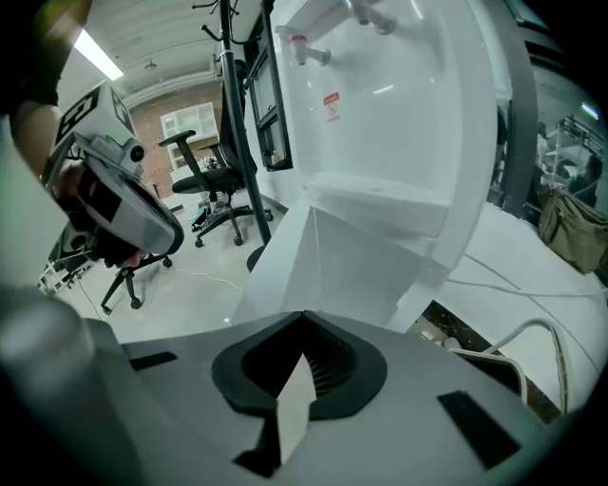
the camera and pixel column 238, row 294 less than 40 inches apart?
yep
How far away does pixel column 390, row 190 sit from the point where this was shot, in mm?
About 129 millimeters from the camera.
